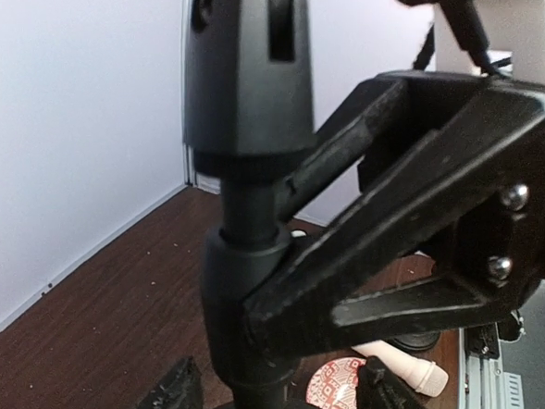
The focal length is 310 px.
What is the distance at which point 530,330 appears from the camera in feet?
1.43

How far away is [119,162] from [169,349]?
1.345 feet

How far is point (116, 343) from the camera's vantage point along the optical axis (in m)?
0.40

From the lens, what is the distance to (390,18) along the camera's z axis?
50.3 cm

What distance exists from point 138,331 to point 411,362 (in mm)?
409

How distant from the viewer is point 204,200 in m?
0.77

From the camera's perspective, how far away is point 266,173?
53 millimetres

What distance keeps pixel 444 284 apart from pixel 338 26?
0.62 metres

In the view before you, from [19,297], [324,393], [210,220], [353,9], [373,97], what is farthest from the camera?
[210,220]

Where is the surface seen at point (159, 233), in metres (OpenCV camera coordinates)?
(-0.244, 0.062, 0.643)

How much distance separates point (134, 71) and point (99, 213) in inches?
12.22

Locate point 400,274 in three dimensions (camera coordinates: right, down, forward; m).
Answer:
(0.258, 0.140, 0.583)

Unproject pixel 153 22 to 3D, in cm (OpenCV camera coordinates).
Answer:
(-26.4, -40.2, 57.6)

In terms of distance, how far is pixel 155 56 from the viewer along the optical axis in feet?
2.04

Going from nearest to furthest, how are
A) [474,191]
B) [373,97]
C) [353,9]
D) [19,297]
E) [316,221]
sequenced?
[474,191] → [373,97] → [19,297] → [353,9] → [316,221]

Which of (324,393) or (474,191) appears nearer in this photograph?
(474,191)

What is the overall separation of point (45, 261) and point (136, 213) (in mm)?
261

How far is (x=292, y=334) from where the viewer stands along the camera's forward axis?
6.1 centimetres

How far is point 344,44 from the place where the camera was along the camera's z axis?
569 mm

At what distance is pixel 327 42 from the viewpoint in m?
0.58

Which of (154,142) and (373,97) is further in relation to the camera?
(154,142)

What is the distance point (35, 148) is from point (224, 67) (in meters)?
0.55
